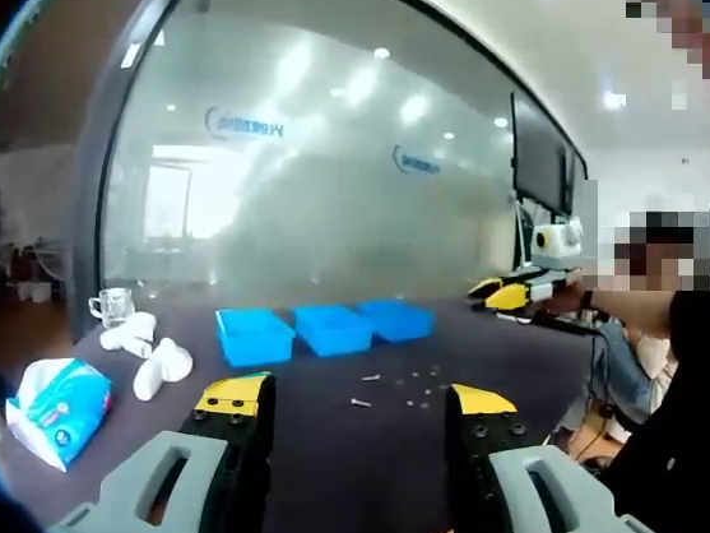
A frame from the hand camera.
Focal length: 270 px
Tell me the distance between the camera and the point at (278, 321). (in inches) Answer: 19.4 in
how far away is the point at (261, 102) from the camera in this shot
(in inches) Answer: 25.9 in
From where this photo was taken, how far away is the point at (533, 320)? (in inches) Answer: 26.9 in
